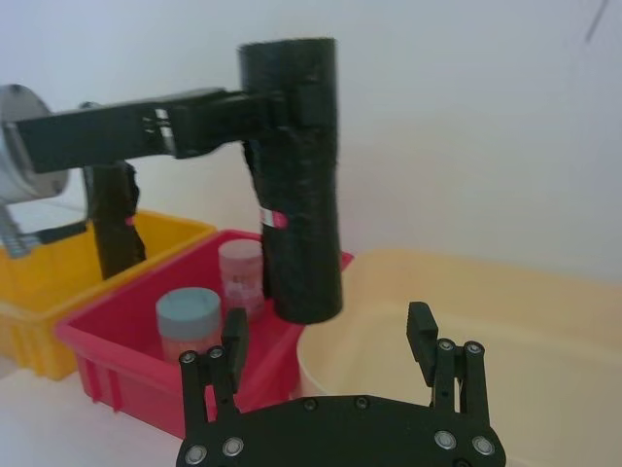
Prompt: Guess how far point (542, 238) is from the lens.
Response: about 43.4 centimetres

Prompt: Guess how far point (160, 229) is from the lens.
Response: about 52.9 centimetres

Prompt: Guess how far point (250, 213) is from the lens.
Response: about 58.3 centimetres

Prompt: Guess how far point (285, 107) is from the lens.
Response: about 18.0 centimetres

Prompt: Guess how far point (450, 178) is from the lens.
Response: about 45.0 centimetres

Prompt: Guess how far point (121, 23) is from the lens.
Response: about 55.1 centimetres

